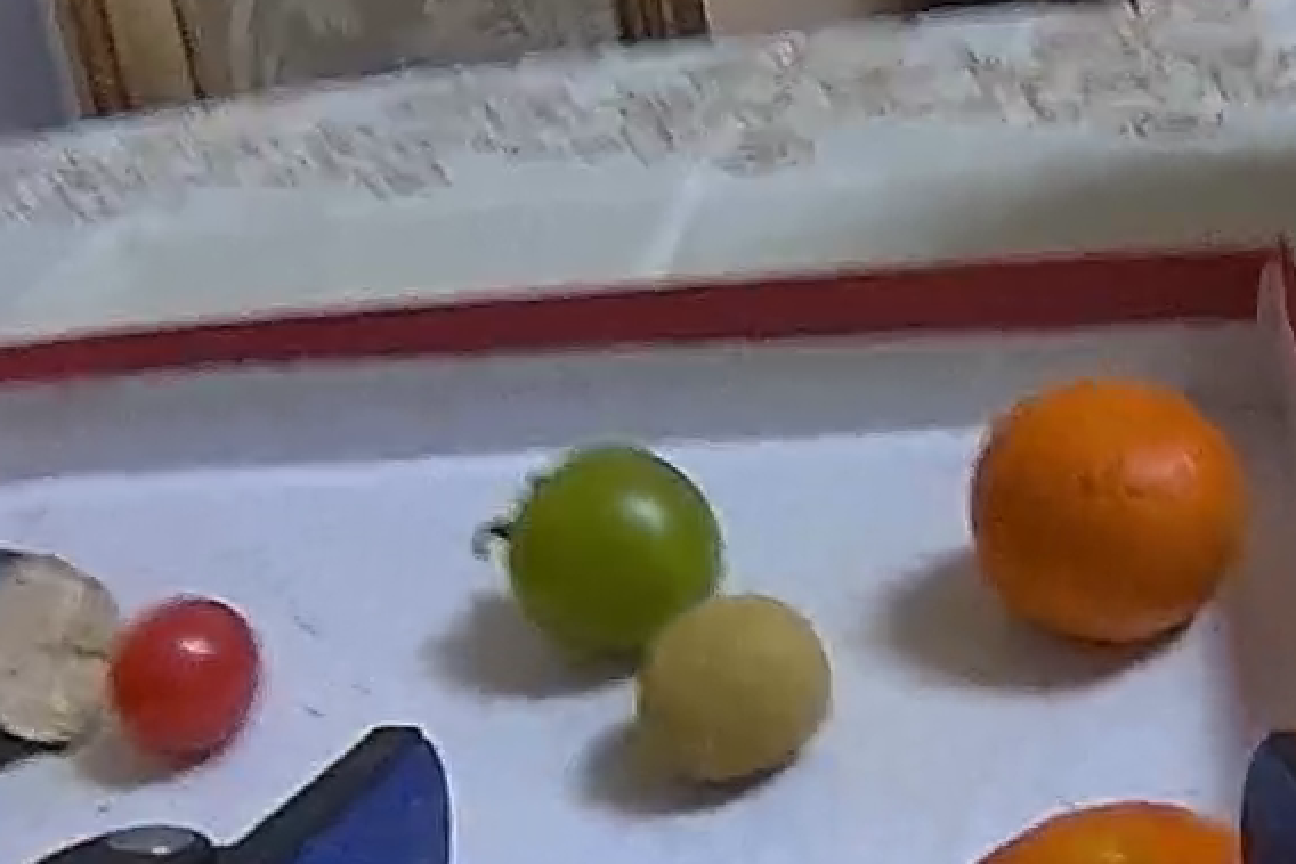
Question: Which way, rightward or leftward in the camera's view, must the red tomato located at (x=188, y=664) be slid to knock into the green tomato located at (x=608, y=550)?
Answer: Rightward.

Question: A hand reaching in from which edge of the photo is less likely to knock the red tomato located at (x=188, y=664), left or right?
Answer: Right.

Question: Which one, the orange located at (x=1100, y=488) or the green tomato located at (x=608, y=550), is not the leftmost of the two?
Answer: The orange.

